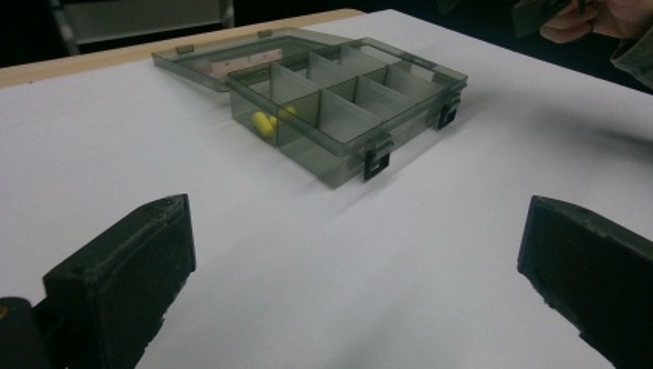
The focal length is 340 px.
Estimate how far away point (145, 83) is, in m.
0.328
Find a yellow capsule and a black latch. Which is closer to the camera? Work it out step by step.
Yellow capsule: pixel (259, 119), depth ≈ 27.5 cm
Black latch: pixel (379, 145), depth ≈ 24.1 cm
Comparison: 24.1 < 27.5
Closer to the camera: black latch
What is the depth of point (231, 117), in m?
0.302
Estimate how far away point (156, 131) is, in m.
0.274
